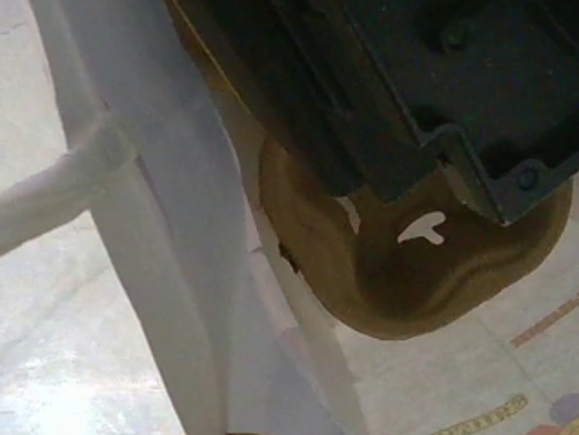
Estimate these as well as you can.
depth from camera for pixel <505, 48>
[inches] 3.8 in
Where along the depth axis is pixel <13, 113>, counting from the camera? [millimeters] 295 mm
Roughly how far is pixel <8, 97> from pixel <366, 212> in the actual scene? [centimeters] 19.3 cm
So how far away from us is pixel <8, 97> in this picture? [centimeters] 29.4 cm
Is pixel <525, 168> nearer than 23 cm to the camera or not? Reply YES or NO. YES
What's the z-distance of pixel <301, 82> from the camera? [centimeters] 11.8 cm
